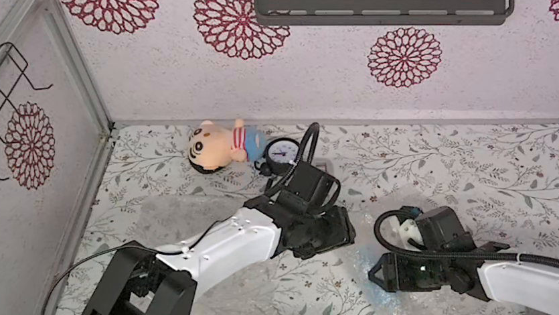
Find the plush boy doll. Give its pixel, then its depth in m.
(210, 147), 1.089 m
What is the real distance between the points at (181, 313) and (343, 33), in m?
0.771
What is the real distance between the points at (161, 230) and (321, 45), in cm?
53.4
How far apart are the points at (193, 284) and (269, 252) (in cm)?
17.1
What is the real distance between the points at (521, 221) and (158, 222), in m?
0.772
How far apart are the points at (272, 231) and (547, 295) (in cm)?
33.7
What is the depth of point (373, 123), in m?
1.253
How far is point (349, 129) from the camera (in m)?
1.234
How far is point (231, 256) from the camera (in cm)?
58.1
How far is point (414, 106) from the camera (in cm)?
126.1
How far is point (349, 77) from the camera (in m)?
1.194
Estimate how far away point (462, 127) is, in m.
1.236
